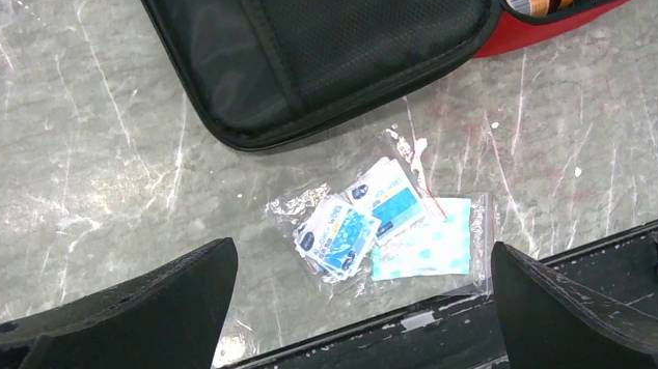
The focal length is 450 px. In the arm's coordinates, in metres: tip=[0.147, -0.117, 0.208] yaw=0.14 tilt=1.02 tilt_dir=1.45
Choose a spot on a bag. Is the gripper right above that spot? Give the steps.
Bag: pixel (306, 31)
Spot straight below the gripper: (268, 239)
Error right in the image ≈ 0.011 m
Error up in the image ≈ 0.139 m
Image right, in the arm's axes = (cos(yaw), sin(yaw)) = (cos(0.14), sin(0.14)) = (0.990, 0.140)
Image up, in the arm's axes = (-sin(yaw), cos(yaw)) = (-0.140, 0.990)
Move = error right × image right + error up × image up = 0.011 × (0.990, 0.140) + 0.139 × (-0.140, 0.990) = (-0.009, 0.139) m
Goal = tip + move = (0.147, -0.117) + (-0.009, 0.139) = (0.138, 0.022) m
Length of the move = √((-0.009)² + 0.139²) = 0.139 m
Lined up (within 0.02 m)? 0.139 ≥ 0.02, so no
